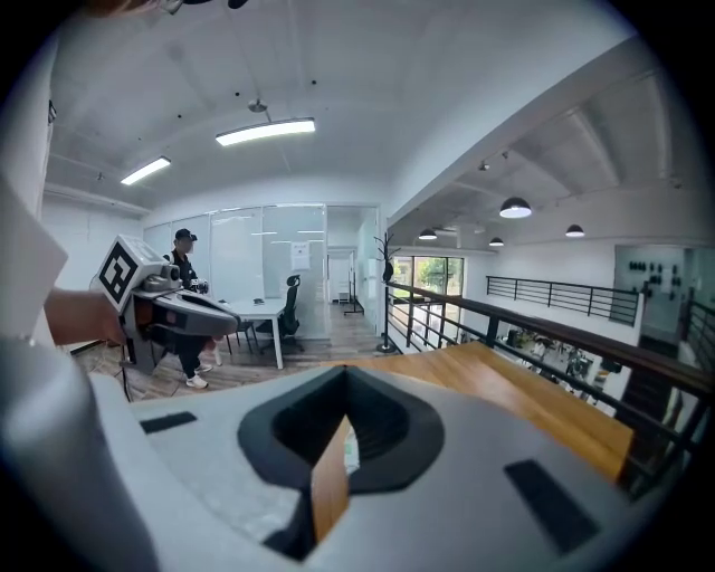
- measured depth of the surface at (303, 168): 2.56 metres.
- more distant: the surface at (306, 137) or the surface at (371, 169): The surface at (371, 169).
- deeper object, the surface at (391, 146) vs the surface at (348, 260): The surface at (348, 260).
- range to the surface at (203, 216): 2.44 metres.
